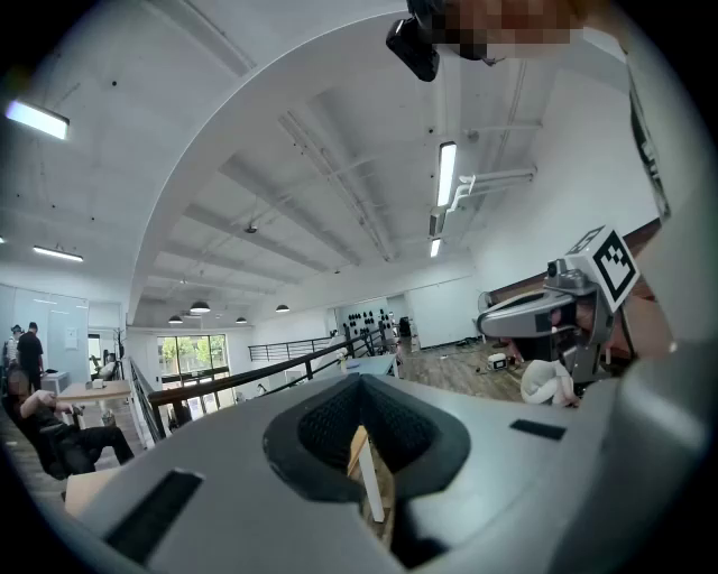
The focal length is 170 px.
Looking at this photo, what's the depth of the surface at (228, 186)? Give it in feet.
7.4
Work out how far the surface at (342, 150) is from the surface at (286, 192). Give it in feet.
4.4
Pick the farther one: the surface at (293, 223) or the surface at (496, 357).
surface at (293, 223)
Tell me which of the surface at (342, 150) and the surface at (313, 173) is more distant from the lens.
surface at (313, 173)
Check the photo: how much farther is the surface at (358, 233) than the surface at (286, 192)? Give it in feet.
6.1
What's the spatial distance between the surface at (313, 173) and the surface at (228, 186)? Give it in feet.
5.1
